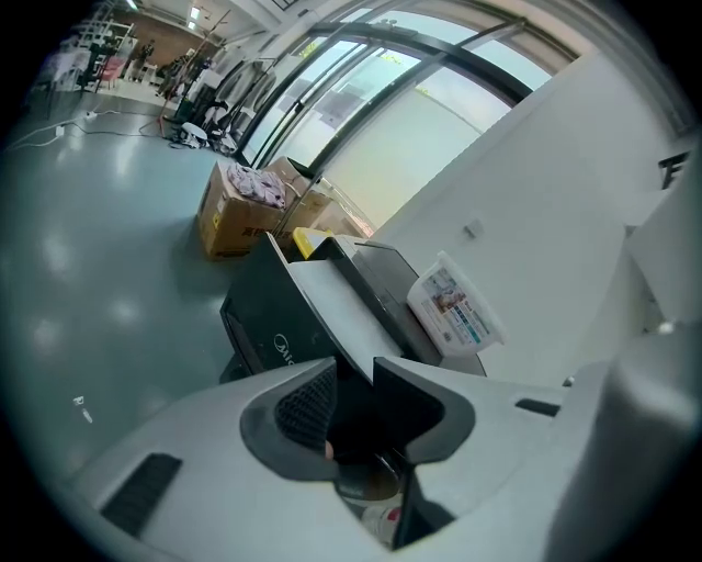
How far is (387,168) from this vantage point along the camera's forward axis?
1219 millimetres

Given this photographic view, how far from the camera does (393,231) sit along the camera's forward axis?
38.12 inches

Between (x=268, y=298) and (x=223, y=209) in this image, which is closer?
(x=268, y=298)

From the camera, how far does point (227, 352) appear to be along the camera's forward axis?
659mm

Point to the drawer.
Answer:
(328, 292)

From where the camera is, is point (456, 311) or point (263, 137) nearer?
point (456, 311)

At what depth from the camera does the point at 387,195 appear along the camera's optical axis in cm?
125.8

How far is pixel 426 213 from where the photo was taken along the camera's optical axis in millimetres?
891

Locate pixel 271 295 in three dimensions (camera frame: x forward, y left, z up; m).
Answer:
(0.121, 0.064, -0.013)

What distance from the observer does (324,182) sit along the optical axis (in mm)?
1474

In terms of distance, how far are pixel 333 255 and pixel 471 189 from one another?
3.343ft

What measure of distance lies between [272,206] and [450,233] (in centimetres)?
105.5

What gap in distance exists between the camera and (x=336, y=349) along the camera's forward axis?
108 mm

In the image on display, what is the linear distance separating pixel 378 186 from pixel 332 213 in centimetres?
51.0

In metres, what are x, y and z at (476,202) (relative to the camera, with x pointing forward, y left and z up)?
(0.772, -0.705, 0.436)

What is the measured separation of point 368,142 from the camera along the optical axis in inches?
48.87

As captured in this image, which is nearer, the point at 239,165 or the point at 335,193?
the point at 239,165

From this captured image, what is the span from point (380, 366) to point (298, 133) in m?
2.286
